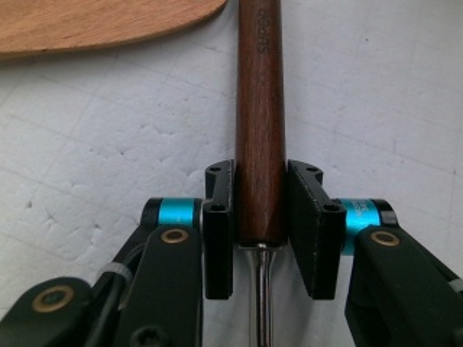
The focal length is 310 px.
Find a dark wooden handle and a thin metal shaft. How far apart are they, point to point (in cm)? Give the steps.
Dark wooden handle: at (261, 126), depth ~ 9.3 cm
Thin metal shaft: at (261, 253), depth ~ 8.7 cm
Gap across the image ~ 3.6 cm
Depth gap = 9.3 - 8.7 = 0.6 cm
Total distance = sqrt(gap across the image**2 + depth gap**2) = sqrt(3.6**2 + 0.6**2) = 3.6 cm
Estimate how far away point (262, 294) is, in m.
0.090
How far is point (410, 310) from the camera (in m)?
0.048
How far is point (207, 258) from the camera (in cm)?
7.4
